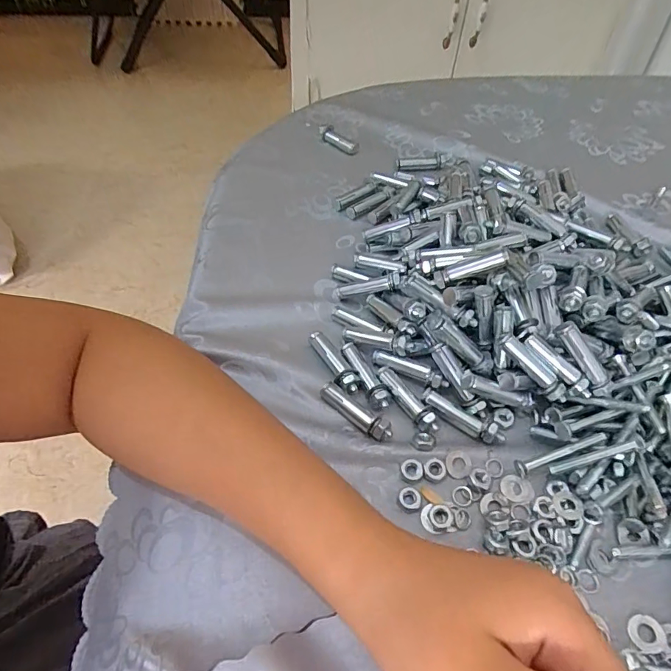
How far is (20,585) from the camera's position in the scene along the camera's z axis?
376mm

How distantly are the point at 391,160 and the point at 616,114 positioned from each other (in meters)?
0.312

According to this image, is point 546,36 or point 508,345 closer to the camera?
point 508,345

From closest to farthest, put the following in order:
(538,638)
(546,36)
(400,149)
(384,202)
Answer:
1. (538,638)
2. (384,202)
3. (400,149)
4. (546,36)

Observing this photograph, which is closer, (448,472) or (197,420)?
(197,420)

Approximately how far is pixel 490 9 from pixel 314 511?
4.074 feet

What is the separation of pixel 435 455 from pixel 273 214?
271mm

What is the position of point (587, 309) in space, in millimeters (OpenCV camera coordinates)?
(168, -17, 307)

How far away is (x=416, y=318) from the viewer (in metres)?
0.321

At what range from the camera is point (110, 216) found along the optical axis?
1.538 metres

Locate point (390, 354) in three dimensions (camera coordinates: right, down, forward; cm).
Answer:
(3.9, 1.3, 32.1)

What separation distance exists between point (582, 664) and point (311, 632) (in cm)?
12.9

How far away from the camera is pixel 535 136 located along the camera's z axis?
0.533 meters

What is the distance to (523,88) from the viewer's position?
23.46 inches

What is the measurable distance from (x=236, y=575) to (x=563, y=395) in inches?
8.74

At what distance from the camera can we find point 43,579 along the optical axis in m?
0.382

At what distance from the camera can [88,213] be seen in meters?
1.566

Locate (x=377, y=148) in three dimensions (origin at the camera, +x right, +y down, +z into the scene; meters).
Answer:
(0.046, -0.205, 0.504)

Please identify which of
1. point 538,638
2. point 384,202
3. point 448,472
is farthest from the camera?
point 384,202

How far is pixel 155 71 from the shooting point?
2052 millimetres

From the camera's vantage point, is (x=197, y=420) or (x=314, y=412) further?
(x=314, y=412)

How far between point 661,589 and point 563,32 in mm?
1374

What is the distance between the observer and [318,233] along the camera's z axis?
0.416m
